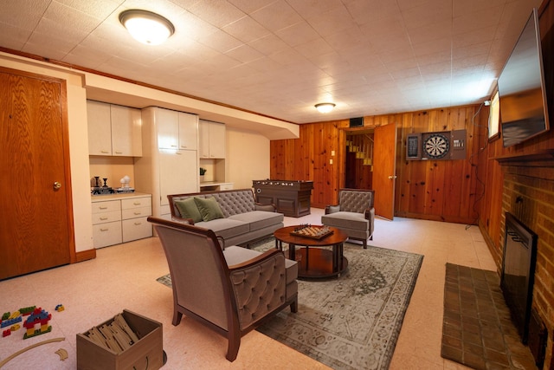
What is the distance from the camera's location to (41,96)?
3029 millimetres

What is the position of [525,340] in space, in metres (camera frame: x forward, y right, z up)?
(1.82, 1.78, -1.11)

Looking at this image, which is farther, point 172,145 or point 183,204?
point 172,145

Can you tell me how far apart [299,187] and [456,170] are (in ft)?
11.3

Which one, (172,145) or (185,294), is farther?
(172,145)

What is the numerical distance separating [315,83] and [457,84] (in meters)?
2.21

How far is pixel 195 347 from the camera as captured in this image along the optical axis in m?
1.81

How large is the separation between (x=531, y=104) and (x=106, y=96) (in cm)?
491

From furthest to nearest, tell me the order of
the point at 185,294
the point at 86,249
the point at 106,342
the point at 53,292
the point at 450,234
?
the point at 450,234 > the point at 86,249 > the point at 53,292 > the point at 185,294 > the point at 106,342

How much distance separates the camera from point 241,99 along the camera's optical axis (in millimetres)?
4902

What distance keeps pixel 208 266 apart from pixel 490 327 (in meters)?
2.26

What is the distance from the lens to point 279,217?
4.36 metres

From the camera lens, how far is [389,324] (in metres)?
2.05

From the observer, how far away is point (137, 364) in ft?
4.88

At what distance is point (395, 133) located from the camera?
5.68 meters

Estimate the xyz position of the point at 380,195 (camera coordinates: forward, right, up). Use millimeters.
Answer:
(6129, 2504, -251)

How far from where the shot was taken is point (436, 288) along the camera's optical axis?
2678 millimetres

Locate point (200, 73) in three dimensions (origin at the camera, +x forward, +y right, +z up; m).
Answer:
(3.51, -1.06, 1.55)

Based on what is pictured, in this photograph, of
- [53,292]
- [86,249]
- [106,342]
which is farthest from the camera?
[86,249]

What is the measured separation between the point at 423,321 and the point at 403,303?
0.83 feet

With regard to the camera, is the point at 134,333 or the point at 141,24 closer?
the point at 134,333

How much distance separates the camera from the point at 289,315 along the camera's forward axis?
85.6 inches

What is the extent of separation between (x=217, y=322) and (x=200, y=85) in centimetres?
351
